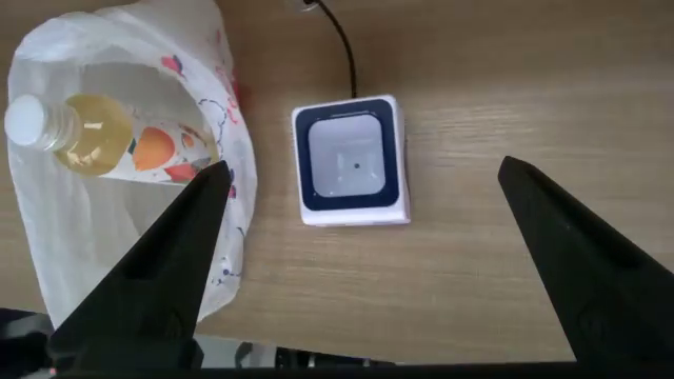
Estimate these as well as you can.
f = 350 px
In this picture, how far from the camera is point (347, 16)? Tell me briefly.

It's roughly 37.8 cm from the lens.

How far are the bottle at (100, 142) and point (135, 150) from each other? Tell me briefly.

2.7 cm

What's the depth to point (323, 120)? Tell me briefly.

30.1 cm.

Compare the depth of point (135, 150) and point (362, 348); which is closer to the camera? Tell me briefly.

Point (135, 150) is the nearer one.

